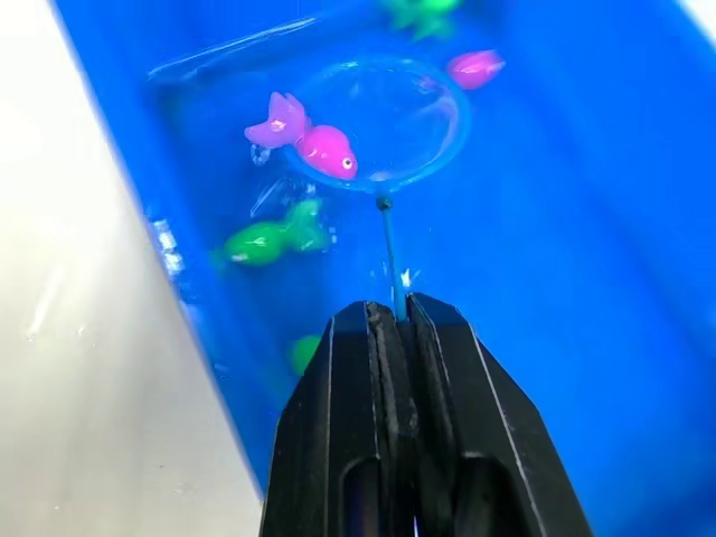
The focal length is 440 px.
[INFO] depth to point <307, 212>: 17.7 cm
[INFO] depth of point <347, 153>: 17.0 cm
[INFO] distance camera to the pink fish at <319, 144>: 17.1 cm
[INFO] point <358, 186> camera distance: 16.2 cm
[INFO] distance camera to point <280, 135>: 17.1 cm
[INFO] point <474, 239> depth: 17.3 cm
